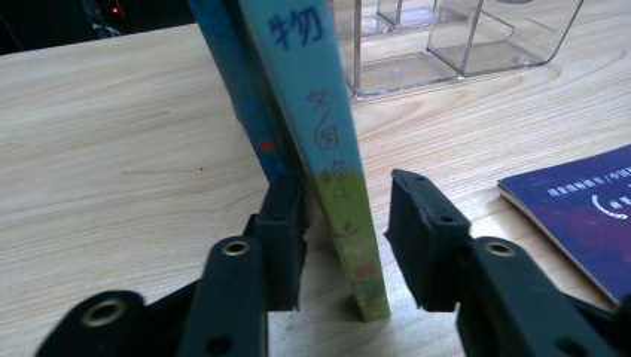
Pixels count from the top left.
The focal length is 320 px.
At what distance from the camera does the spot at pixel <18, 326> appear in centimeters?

About 12.5 cm.

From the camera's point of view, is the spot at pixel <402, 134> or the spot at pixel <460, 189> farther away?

The spot at pixel <402, 134> sits farther back.

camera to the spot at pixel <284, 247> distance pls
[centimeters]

7.0 cm or so.

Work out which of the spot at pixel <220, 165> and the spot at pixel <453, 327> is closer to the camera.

The spot at pixel <453, 327> is closer to the camera.

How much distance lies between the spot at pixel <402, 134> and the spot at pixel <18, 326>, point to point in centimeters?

I'd say 20.0 cm.

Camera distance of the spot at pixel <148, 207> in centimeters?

The spot at pixel <148, 207> sits about 16.5 cm away.

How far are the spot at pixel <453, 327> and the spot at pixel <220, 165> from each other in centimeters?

Looks like 13.8 cm.

